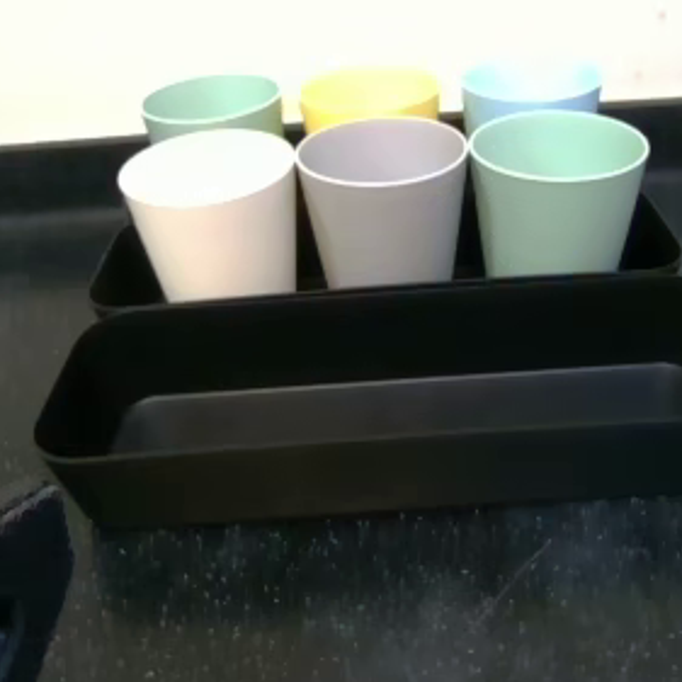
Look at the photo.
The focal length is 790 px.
Supposing the image were spun a quarter turn four times, would the green cup at pixel x=554, y=156 lie to the left or right of the yellow cup at pixel x=365, y=91?
right

From which side should air be blown at the green cup at pixel x=554, y=156 to move it toward the photo's middle, right or left?
right

